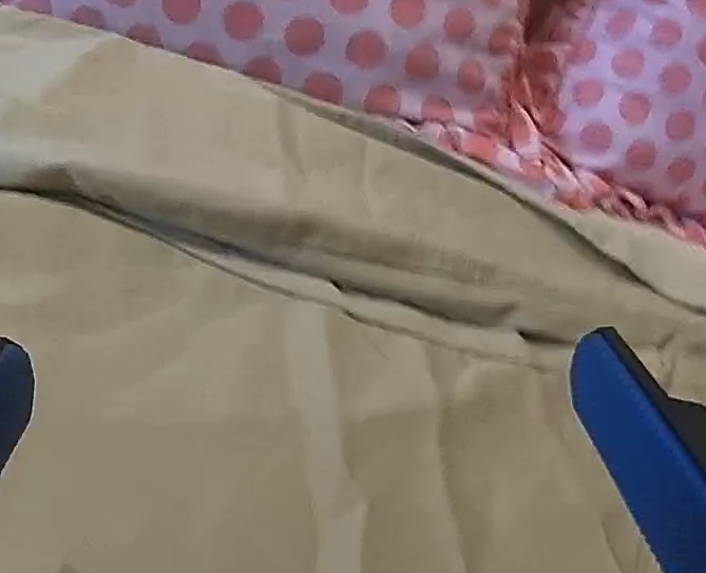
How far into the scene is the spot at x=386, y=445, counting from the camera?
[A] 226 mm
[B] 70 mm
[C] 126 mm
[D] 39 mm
A
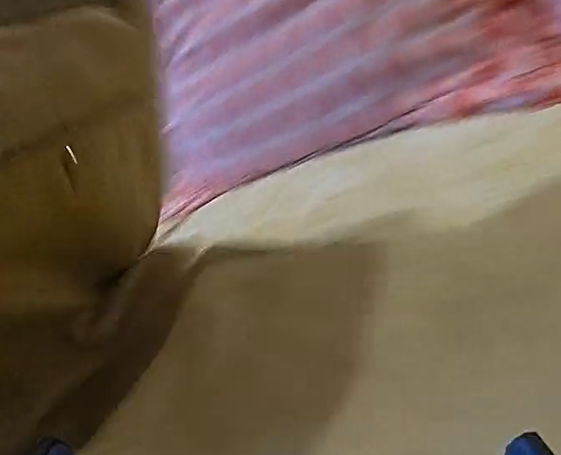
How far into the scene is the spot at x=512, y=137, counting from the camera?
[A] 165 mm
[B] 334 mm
B
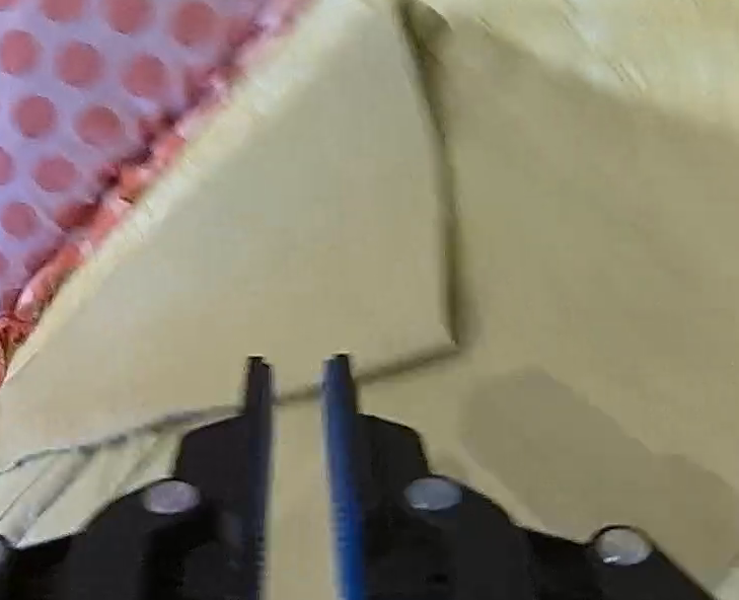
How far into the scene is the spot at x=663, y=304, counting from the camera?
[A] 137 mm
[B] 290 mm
A
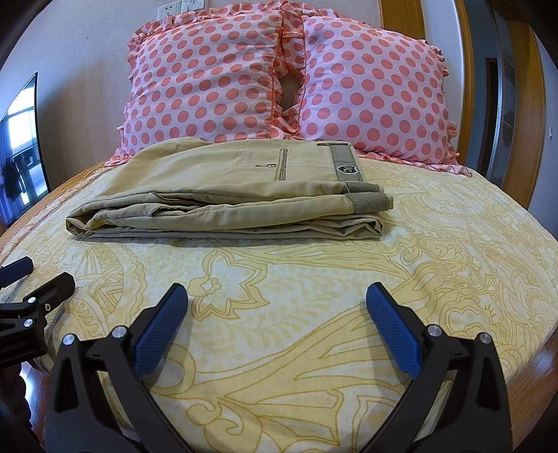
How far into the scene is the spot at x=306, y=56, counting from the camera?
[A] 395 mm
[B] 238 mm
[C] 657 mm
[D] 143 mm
A
